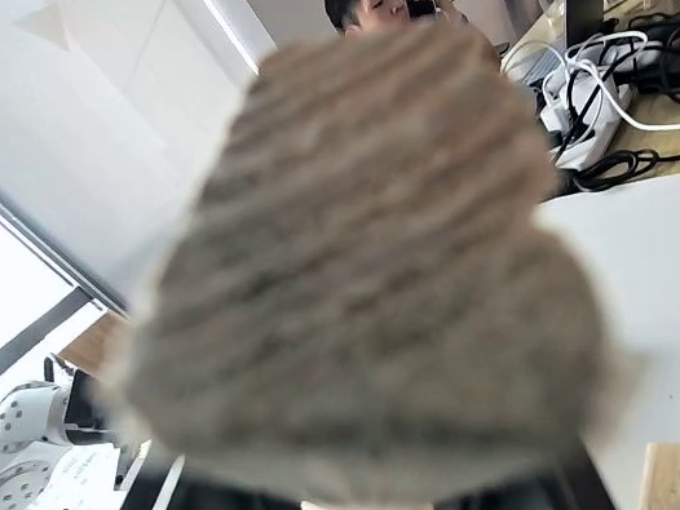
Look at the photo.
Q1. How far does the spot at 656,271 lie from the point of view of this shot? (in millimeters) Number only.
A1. 298

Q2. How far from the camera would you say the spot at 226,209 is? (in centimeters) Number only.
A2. 7.0

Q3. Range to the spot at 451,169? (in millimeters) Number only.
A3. 68

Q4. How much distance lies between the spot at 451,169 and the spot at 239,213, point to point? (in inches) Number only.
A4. 1.5

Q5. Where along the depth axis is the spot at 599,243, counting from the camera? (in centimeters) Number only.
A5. 36.0

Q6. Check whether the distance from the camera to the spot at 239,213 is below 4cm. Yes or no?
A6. no

